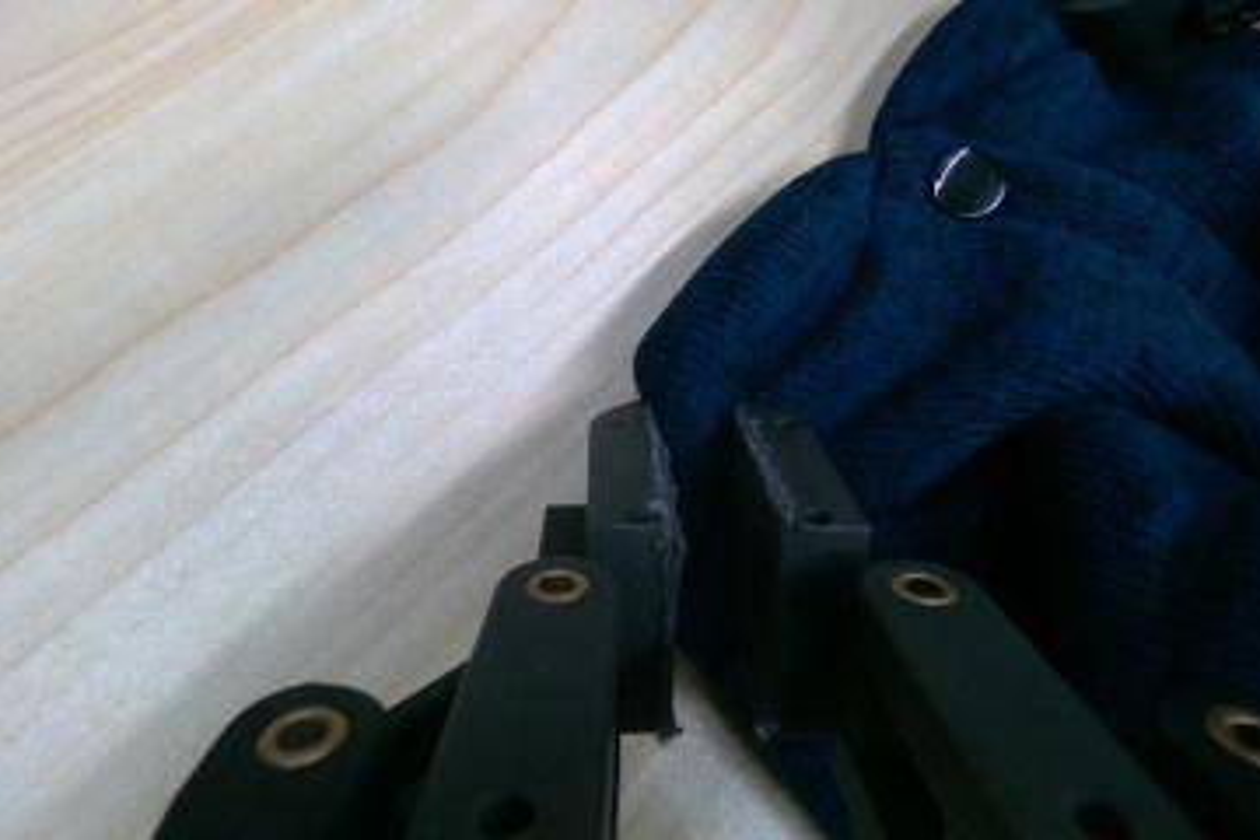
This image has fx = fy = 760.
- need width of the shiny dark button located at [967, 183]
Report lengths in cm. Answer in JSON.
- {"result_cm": 1.0}
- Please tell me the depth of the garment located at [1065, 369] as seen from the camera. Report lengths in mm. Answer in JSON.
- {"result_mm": 88}
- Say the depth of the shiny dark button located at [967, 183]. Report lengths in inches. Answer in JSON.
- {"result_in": 4.2}
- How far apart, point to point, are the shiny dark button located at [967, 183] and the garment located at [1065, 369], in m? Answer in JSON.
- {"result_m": 0.034}
